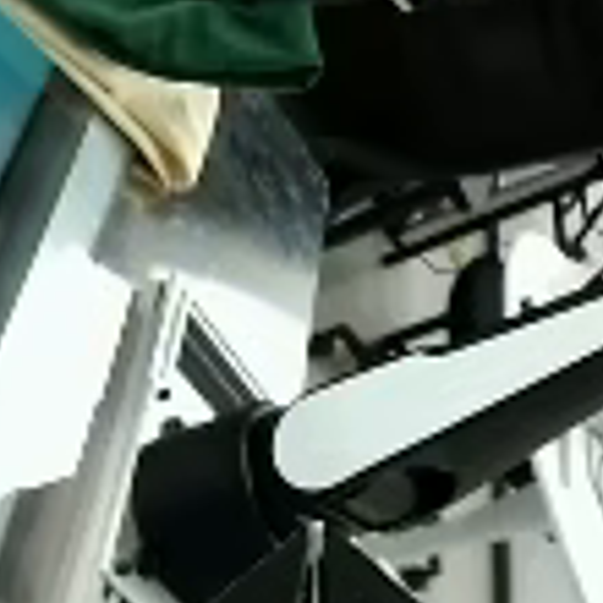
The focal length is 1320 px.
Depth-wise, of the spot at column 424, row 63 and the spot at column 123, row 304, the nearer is the spot at column 123, row 304.
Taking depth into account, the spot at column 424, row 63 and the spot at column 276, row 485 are 1035 millimeters apart.
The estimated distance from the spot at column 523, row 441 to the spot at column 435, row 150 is 1048 millimeters.
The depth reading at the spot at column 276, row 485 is 668 millimeters.
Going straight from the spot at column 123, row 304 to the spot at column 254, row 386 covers 130 millimeters.
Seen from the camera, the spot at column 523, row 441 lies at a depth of 669 millimeters.
